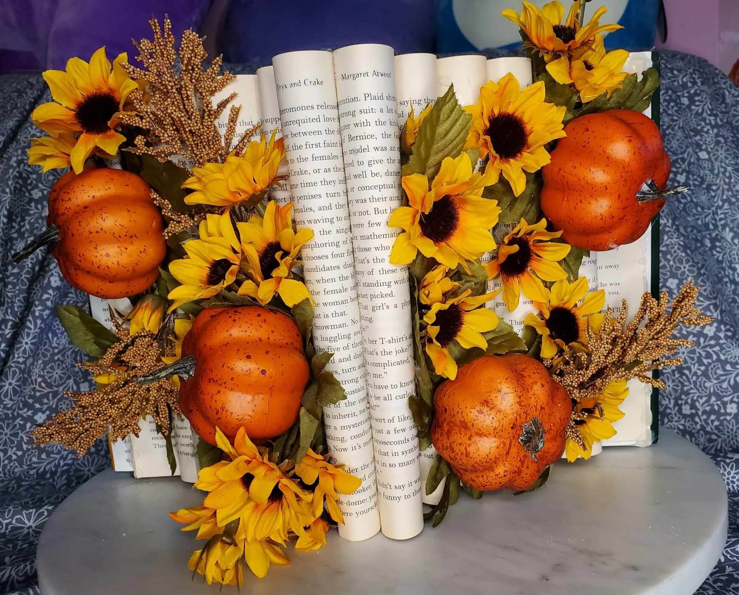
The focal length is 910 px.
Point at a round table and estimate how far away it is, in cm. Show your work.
Position in the image: (461, 554)
Opposite edges: (42, 554), (725, 523)
Apparent size = √((725 − 42)² + (554 − 523)²) = 684 px
Physical size ≈ 35.3 cm
Depth = focal length × physical size / apparent size = 910 × 35.3 / 684 = 47.0 cm
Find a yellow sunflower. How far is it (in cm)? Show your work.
Position in the image: (85, 106)
Opposite edges: (56, 166), (103, 46)
Apparent size = √((103 − 56)² + (166 − 46)²) = 129 px
Physical size ≈ 6.6 cm
Depth = focal length × physical size / apparent size = 910 × 6.6 / 129 = 46.6 cm
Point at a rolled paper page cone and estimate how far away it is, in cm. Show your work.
Position in the image: (381, 276)
Opposite edges: (363, 47), (400, 539)
Apparent size = √((400 − 363)² + (539 − 47)²) = 493 px
Physical size ≈ 24.6 cm
Depth = focal length × physical size / apparent size = 910 × 24.6 / 493 = 45.4 cm
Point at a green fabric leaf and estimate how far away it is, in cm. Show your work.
Position in the image: (439, 136)
Opposite edges: (419, 173), (453, 85)
Apparent size = √((453 − 419)² + (173 − 85)²) = 94 px
Physical size ≈ 4.6 cm
Depth = focal length × physical size / apparent size = 910 × 4.6 / 94 = 44.5 cm
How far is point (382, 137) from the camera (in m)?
0.440
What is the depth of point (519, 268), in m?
0.486
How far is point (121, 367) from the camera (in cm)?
50.4
